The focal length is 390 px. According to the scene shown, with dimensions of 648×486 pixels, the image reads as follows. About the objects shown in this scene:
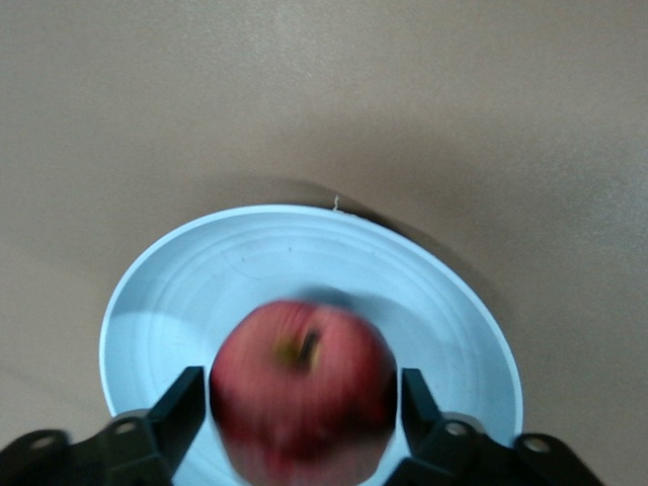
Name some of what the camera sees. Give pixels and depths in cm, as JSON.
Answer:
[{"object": "apple", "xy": [304, 390], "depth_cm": 12.7}, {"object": "plate", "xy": [203, 284], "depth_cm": 19.1}]

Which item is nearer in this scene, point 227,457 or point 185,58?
point 227,457

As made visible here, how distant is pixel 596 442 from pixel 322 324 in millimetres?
162

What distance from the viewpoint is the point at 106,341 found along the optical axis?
0.618 feet

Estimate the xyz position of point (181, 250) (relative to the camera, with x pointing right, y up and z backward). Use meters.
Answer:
(-0.066, -0.001, -0.178)

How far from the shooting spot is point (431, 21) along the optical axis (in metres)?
0.146

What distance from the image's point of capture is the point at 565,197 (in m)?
0.159

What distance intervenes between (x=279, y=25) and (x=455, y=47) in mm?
69

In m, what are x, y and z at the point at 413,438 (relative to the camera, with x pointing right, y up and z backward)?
(0.029, -0.064, -0.131)

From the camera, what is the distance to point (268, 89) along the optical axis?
16.3 centimetres

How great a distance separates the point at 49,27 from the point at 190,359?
0.552 ft

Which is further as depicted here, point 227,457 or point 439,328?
point 439,328

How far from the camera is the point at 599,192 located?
6.16 inches

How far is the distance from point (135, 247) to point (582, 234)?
20.8 cm

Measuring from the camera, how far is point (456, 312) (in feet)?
0.550

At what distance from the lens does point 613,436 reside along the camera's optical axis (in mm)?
192

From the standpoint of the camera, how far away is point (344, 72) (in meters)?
0.157

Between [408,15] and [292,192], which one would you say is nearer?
[408,15]
